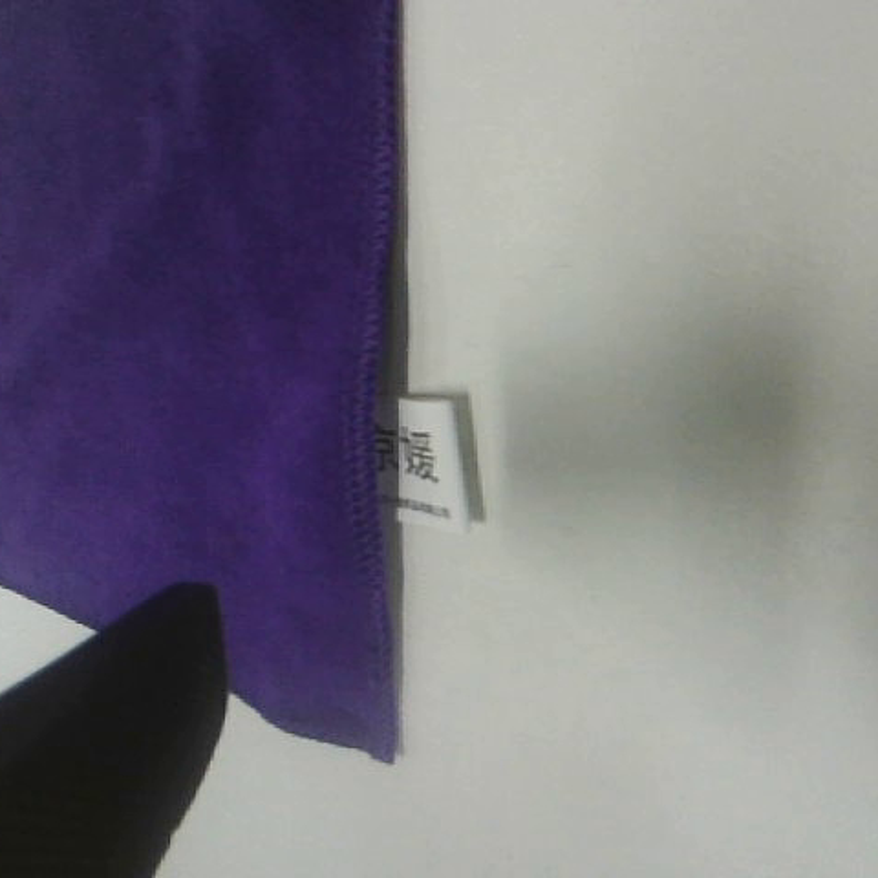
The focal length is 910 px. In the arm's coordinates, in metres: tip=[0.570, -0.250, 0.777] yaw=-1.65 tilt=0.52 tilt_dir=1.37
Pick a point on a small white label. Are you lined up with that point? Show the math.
Small white label: pixel (421, 463)
Going straight down, the gripper lands at: (631, 572)
Offset right in the picture ~ -0.038 m
Offset up in the picture ~ 0.011 m
Picture right, in the arm's axes = (cos(yaw), sin(yaw)) = (cos(-1.65), sin(-1.65)) = (-0.079, -0.997)
Picture up, in the arm's axes = (-sin(yaw), cos(yaw)) = (0.997, -0.079)
Move = offset right * picture right + offset up * picture up = -0.038 * (-0.079, -0.997) + 0.011 * (0.997, -0.079) = (0.014, 0.037) m
New position = tip + move = (0.570, -0.250) + (0.014, 0.037) = (0.584, -0.213) m
Distance to move = sqrt(0.014**2 + 0.037**2) = 0.040 m
Lined up (within 0.02 m)? 0.040 >= 0.02, so no
